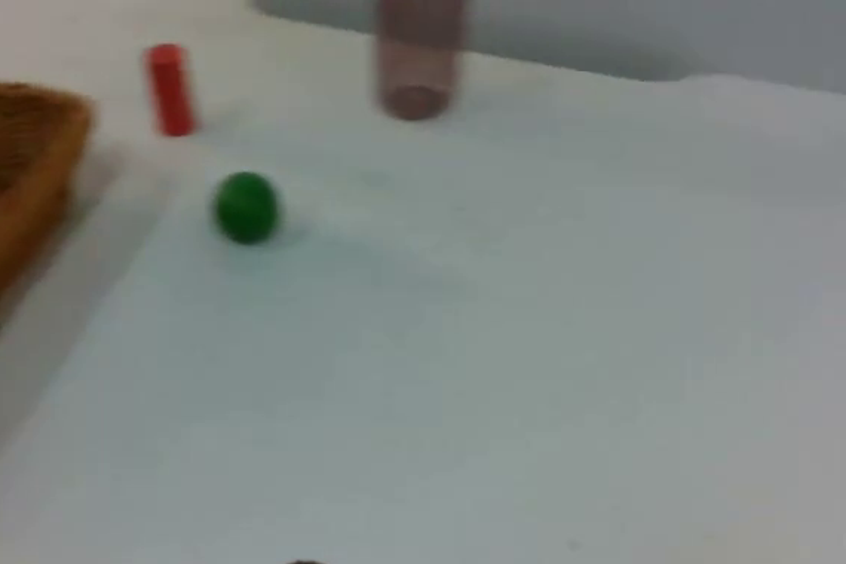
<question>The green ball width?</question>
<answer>42mm.</answer>
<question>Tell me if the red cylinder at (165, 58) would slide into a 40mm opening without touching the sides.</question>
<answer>Yes.</answer>
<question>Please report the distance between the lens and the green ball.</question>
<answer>575mm.</answer>
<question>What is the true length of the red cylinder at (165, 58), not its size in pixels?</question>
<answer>64mm.</answer>
